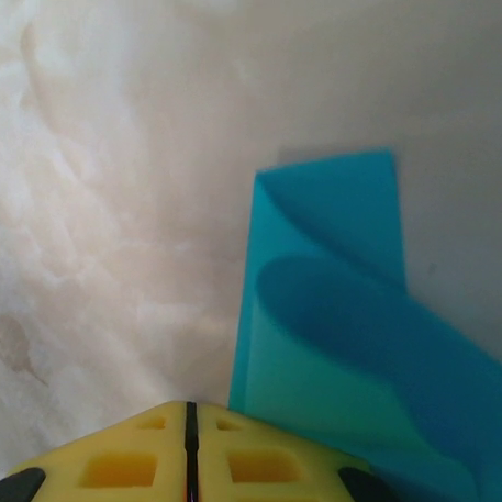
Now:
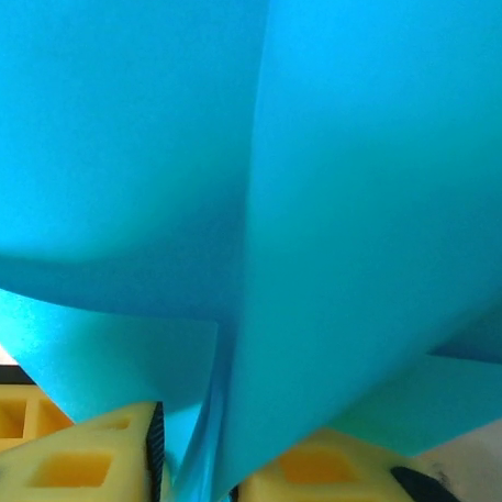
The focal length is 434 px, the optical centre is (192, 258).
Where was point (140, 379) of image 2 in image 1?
out of view
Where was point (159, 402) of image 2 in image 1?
on the gripper
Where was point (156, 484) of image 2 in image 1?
on the gripper
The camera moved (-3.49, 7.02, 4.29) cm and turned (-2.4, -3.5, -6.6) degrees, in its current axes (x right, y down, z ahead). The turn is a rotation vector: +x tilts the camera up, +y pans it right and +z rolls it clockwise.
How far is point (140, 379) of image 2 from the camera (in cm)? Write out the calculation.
Same point in image 1: out of view, so can't triangulate
Depth by eye ≈ 8.7 cm
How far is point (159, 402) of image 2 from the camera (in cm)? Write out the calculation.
Same point in image 1: it moves with the camera, so can't triangulate
Depth by eye ≈ 8.7 cm
